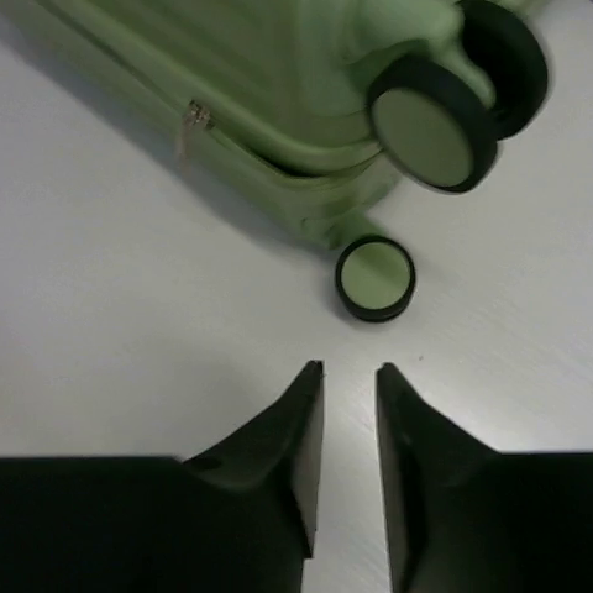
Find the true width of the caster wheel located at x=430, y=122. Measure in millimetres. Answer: 53 millimetres
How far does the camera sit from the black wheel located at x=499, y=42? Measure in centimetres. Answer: Estimated at 17.2 centimetres.
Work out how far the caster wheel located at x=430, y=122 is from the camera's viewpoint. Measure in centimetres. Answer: About 17.3 centimetres.
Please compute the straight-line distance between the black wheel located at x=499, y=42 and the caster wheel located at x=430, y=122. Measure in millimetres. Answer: Approximately 38 millimetres.
